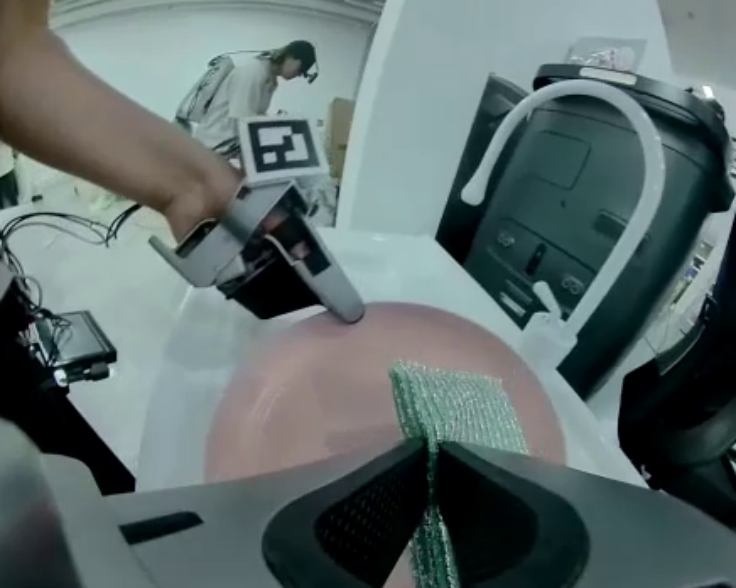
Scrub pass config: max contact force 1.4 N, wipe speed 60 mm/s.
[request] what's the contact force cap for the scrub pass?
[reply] 1.4 N
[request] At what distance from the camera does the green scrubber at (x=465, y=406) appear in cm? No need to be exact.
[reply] 12 centimeters.
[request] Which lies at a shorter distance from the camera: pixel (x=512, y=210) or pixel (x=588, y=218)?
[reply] Pixel (x=588, y=218).
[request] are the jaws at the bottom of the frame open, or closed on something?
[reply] They're closed on a green, sparkly cloth-like pad.
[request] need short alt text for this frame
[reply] Gripper holding a green scrubber over a pink dish by a white faucet
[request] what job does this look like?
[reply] It looks like someone is using hand-held grippers to wash or wipe a dish with a scrubbing pad.
